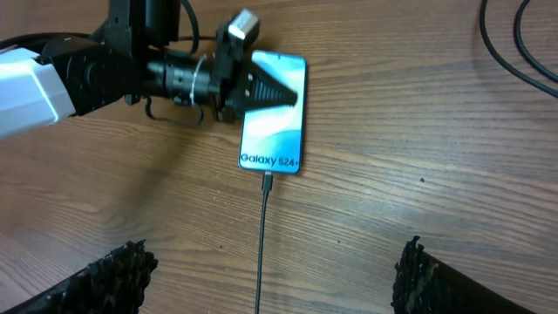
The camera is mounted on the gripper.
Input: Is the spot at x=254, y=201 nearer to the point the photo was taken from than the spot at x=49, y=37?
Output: no
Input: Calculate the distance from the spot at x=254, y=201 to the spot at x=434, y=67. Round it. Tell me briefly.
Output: Approximately 27 cm.
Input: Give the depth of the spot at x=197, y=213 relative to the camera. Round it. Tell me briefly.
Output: About 42 cm.
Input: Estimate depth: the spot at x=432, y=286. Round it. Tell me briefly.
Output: Roughly 8 cm from the viewpoint.
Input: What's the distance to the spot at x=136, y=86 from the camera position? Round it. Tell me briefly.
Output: Depth: 30 cm.
